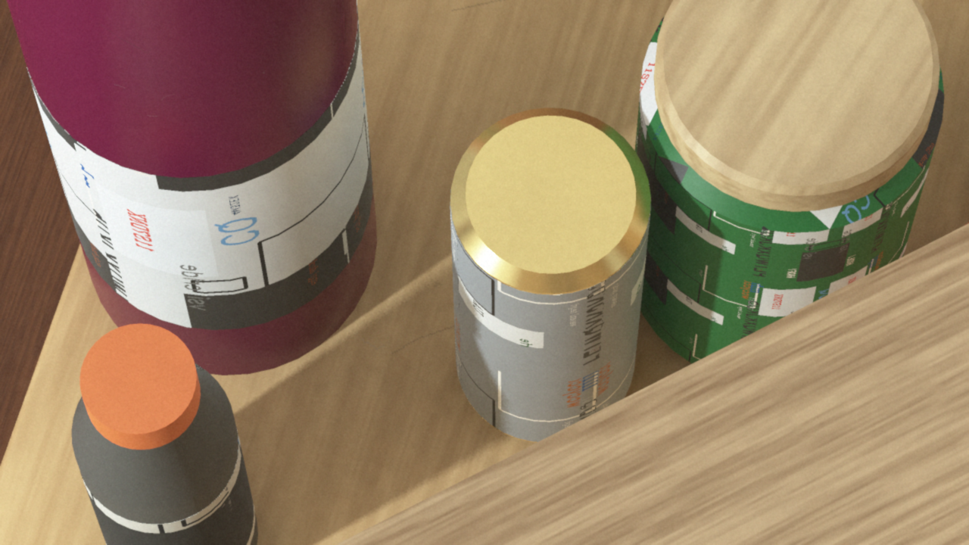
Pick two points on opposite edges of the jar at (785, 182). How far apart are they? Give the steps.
Real size ≈ 7.4 cm
Endpoints: (649, 182), (924, 182)
Size in the image = 924 - 649 = 275 px
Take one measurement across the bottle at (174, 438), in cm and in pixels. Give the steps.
Real size ≈ 4.3 cm
Endpoints: (76, 460), (235, 425)
Size in the image = sqrt((235 - 76)^2 + (460 - 425)^2) = 163 px
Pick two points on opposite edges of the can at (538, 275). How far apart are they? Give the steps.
Real size ≈ 5.2 cm
Endpoints: (453, 275), (643, 275)
Size in the image = 643 - 453 = 190 px
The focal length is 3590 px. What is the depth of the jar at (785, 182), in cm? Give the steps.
Depth = focal length * real size / size in the image = 3590 * 7.4 / 275 = 96.6 cm
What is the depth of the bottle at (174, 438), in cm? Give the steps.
Depth = focal length * real size / size in the image = 3590 * 4.3 / 163 = 94.7 cm
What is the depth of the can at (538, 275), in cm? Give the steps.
Depth = focal length * real size / size in the image = 3590 * 5.2 / 190 = 98.3 cm
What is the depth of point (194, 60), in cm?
85.9
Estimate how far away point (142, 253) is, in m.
0.986
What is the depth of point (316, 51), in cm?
89.6
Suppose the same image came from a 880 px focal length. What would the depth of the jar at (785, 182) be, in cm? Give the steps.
Depth = focal length * real size / size in the image = 880 * 7.4 / 275 = 23.7 cm
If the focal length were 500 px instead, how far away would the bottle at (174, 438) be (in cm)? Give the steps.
Depth = focal length * real size / size in the image = 500 * 4.3 / 163 = 13.2 cm
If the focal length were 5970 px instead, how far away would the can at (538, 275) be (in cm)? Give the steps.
Depth = focal length * real size / size in the image = 5970 * 5.2 / 190 = 163.4 cm
